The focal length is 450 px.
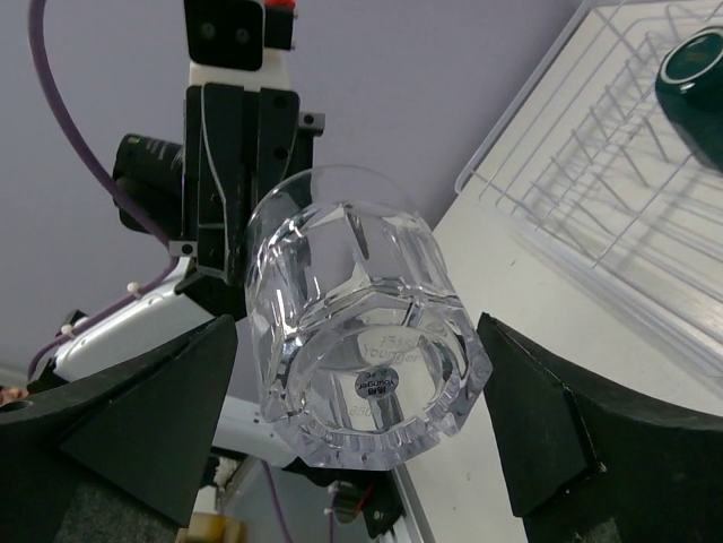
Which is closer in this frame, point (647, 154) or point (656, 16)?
point (647, 154)

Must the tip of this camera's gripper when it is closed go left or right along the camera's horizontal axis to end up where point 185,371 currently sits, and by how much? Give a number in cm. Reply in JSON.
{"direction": "left", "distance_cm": 4.0}

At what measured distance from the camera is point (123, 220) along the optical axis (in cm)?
32.4

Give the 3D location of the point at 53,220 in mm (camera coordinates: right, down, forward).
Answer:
(-490, -76, 679)

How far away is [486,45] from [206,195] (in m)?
0.656

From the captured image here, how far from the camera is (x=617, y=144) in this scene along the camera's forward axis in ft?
1.778

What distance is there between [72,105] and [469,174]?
0.626m

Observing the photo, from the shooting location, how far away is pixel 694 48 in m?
0.352

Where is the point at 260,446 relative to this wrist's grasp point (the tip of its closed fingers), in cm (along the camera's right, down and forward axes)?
(-13.4, 20.5, 41.0)

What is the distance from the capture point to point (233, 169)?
0.220m

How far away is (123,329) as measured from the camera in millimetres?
403

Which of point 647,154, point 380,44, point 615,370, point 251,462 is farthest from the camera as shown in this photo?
point 251,462

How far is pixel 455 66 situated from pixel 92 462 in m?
0.779

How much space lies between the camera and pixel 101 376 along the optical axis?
0.091 meters

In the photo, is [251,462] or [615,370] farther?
[251,462]

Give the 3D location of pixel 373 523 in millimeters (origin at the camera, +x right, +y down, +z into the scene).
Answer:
(4, 349, 606)

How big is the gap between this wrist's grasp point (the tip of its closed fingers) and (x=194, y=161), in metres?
0.153

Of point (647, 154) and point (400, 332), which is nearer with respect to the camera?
point (400, 332)

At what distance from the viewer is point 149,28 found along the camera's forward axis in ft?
1.980

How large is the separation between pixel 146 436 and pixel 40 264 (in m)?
0.779

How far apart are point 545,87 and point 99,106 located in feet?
2.234

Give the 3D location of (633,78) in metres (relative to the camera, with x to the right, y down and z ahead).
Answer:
(0.342, -0.248, 0.572)

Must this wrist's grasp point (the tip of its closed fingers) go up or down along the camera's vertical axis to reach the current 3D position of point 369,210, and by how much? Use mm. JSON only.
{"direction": "up", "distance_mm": 39}

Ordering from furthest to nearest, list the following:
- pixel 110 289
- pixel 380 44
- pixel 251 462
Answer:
1. pixel 251 462
2. pixel 110 289
3. pixel 380 44

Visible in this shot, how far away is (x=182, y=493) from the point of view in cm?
10.7

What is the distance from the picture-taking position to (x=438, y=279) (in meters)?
0.132

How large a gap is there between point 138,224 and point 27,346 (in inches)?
24.45
